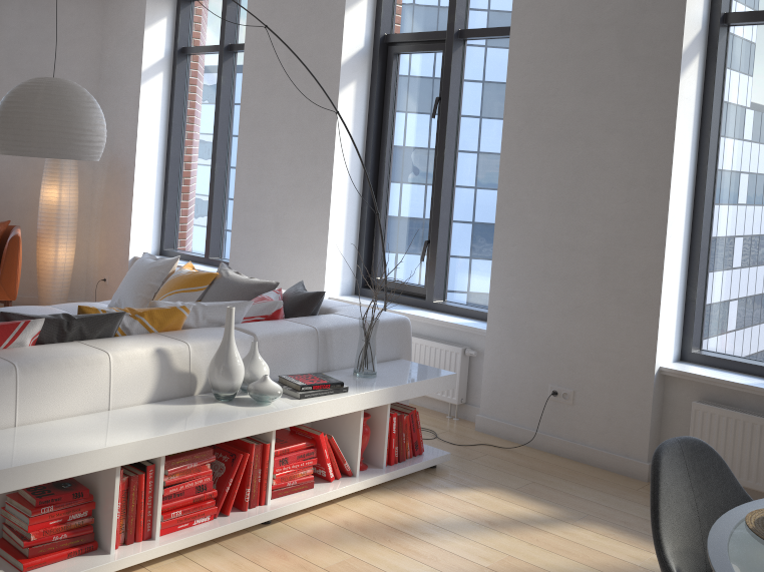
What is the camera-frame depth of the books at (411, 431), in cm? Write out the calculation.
Edges: (397, 402), (406, 459)
Real size parallel to the image plane ≈ 29.9 cm
Size in the image = √((406 - 397)² + (459 - 402)²) = 58 px
Focal length ≈ 890 px
Distance from the camera = focal length × real size / size in the image = 890 × 29.9 / 58 = 458.8 cm
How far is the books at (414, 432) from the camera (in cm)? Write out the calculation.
Edges: (398, 402), (421, 454)
Real size parallel to the image plane ≈ 29.6 cm
Size in the image = √((421 - 398)² + (454 - 402)²) = 57 px
Distance from the camera = focal length × real size / size in the image = 890 × 29.6 / 57 = 462.2 cm
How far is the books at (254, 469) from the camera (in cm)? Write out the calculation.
Edges: (252, 438), (256, 506)
Real size parallel to the image plane ≈ 29.3 cm
Size in the image = √((256 - 252)² + (506 - 438)²) = 68 px
Distance from the camera = focal length × real size / size in the image = 890 × 29.3 / 68 = 383.5 cm
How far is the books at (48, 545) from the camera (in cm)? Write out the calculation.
Edges: (2, 537), (94, 538)
Real size parallel to the image plane ≈ 33.0 cm
Size in the image = √((94 - 2)² + (538 - 537)²) = 92 px
Distance from the camera = focal length × real size / size in the image = 890 × 33.0 / 92 = 319.2 cm
